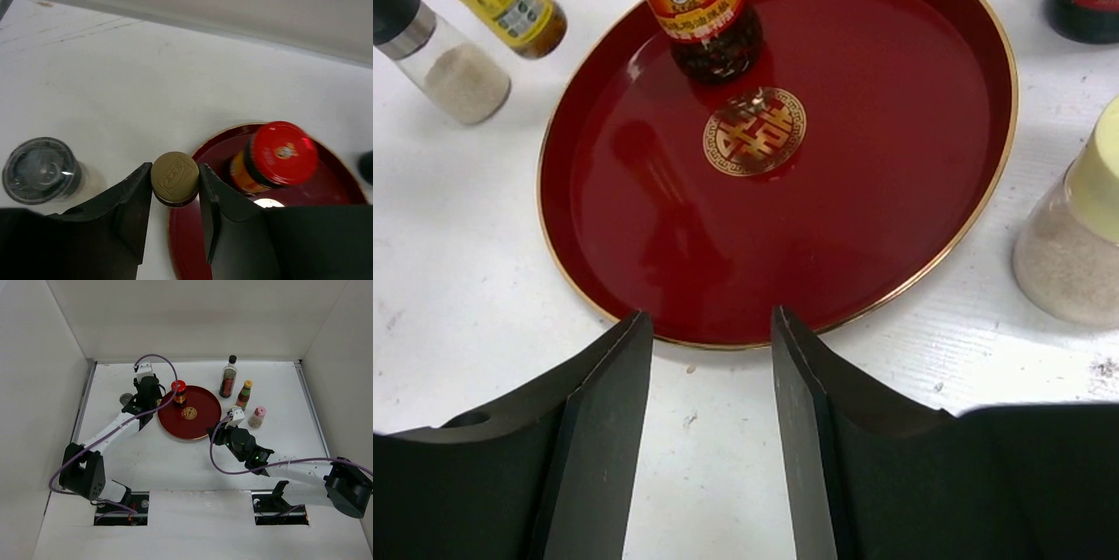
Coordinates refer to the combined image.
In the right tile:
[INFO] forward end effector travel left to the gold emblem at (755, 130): 195mm
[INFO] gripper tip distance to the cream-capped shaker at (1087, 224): 137mm
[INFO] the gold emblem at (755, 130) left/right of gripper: Right
